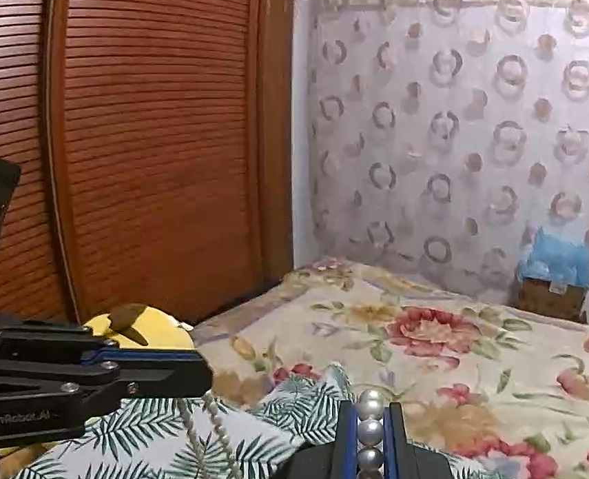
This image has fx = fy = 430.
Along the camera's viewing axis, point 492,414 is 31.5 inches out.
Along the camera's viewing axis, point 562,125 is 64.0 inches out.
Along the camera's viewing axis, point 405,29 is 76.5 inches out.
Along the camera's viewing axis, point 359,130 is 87.4 inches out.
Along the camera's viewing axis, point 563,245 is 67.2 inches out.
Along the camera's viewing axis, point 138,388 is 6.4 inches out.
